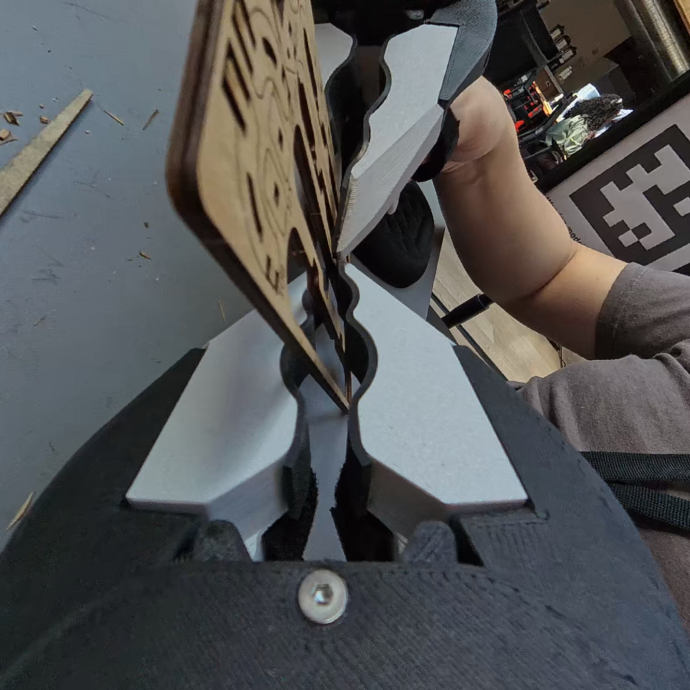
Between the spot at pixel 401,144 and the spot at pixel 660,147, the one lying at greater depth is the spot at pixel 660,147.
From the viewpoint of this photo, the spot at pixel 4,427 is 10.1 cm away.
Seen from the camera, of the spot at pixel 9,484 and the spot at pixel 354,207 the further one is the spot at pixel 354,207.
